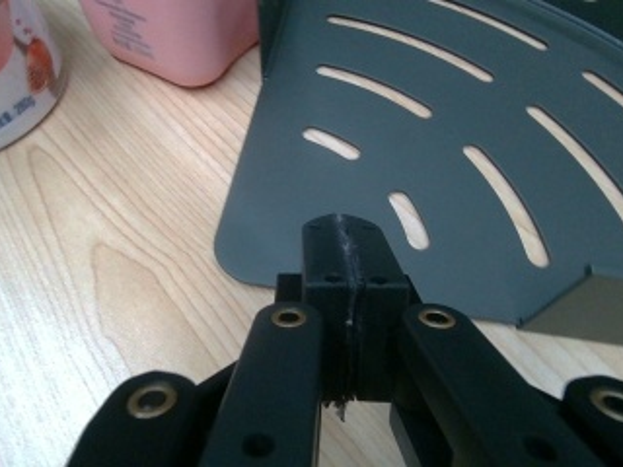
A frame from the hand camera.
The actual distance between the dark grey fan-shaped slotted shelf at (485,146) and the spot at (402,250) is close to 6.3 cm.
The spot at (222,248) sits 14.4 cm from the camera.
The estimated distance from the spot at (96,174) to the spot at (419,143) is 12.8 cm.
From the viewpoint of this photo, the dark grey fan-shaped slotted shelf at (485,146) is 17.4 cm away.
